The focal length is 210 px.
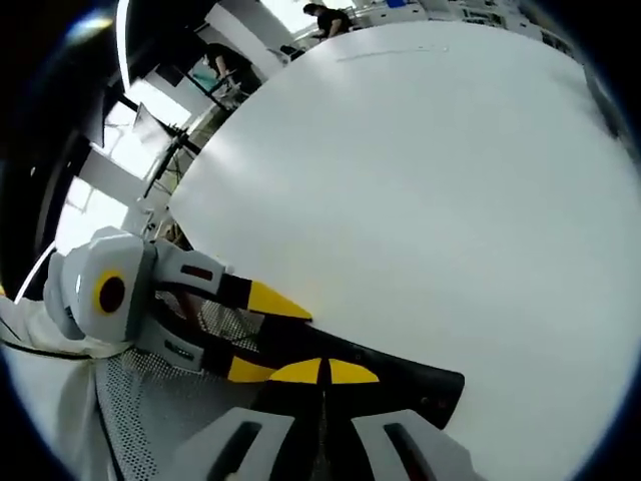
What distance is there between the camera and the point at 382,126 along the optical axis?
0.208m

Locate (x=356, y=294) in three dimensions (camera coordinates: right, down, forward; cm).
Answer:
(2.5, 2.7, 15.6)

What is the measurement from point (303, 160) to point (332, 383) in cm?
25.2

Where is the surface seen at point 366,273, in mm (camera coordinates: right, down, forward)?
(33, 12, 159)

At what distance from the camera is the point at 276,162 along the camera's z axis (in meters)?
0.286

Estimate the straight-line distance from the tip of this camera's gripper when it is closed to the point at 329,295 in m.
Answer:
0.047

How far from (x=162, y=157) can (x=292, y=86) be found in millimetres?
493

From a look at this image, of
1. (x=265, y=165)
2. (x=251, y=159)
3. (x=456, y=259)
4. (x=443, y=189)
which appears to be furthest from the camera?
(x=251, y=159)

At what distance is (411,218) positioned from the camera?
15.5 cm

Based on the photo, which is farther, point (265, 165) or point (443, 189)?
point (265, 165)

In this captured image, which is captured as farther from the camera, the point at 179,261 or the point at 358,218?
the point at 358,218

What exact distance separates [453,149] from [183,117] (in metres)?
3.445

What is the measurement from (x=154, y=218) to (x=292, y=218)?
3.310 m

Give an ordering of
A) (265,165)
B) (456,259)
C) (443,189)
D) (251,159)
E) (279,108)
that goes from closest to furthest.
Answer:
1. (456,259)
2. (443,189)
3. (265,165)
4. (251,159)
5. (279,108)

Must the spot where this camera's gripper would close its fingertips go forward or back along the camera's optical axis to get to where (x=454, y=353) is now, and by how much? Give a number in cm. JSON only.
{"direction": "back", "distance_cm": 2.2}

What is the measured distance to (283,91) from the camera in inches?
17.69

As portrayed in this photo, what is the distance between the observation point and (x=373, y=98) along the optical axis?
240 mm

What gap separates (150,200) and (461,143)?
331.6cm

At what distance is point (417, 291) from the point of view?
134 mm

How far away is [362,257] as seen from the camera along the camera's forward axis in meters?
0.165

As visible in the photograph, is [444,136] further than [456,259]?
Yes

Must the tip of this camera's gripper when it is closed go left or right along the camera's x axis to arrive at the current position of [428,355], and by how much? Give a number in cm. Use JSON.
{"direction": "right", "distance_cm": 5.7}

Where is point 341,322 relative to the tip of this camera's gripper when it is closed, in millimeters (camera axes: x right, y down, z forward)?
(3, -7, 26)

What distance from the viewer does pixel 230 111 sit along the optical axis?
1601 mm

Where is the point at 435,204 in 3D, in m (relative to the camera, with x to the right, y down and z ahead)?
(0.090, -0.042, 0.147)

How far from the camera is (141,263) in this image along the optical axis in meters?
0.079

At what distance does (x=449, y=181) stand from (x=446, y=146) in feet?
0.151
